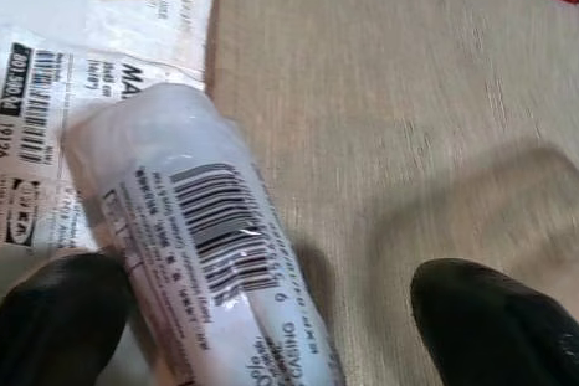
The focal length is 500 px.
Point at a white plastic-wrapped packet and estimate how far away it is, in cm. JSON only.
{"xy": [229, 310], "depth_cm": 9.1}
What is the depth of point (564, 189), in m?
0.222
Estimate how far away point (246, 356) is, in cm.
8.9
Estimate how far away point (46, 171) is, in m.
0.116
